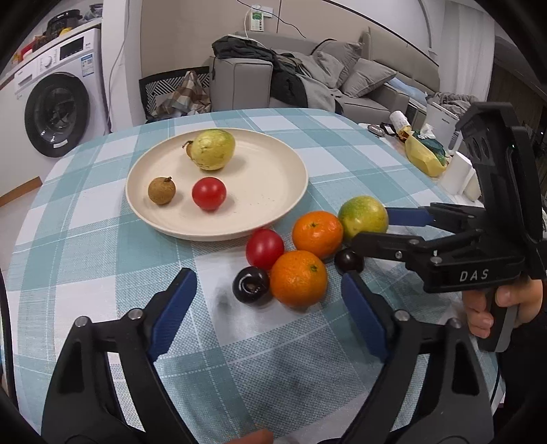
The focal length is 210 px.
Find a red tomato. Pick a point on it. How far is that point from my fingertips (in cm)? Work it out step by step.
Where the fingertips would meet: pixel (267, 268), depth ≈ 13.1 cm
Red tomato: pixel (209, 193), depth ≈ 18.0 cm
Ahead = object depth − fingertip depth = 18.0 − 13.1 = 4.9 cm
Right of the fingertips ≈ -5.1 cm
Down from the fingertips ≈ -5.3 cm
Straight-line distance = √(ahead² + right² + down²) = √(4.9² + (-5.1)² + (-5.3)²) = 8.8 cm
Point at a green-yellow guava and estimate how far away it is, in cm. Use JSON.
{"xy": [363, 218], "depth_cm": 15.4}
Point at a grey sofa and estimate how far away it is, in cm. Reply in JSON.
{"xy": [242, 82], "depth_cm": 78.4}
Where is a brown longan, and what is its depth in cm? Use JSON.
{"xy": [161, 190], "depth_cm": 17.7}
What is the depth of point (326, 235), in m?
0.151
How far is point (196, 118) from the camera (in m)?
0.380
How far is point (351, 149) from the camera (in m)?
0.341
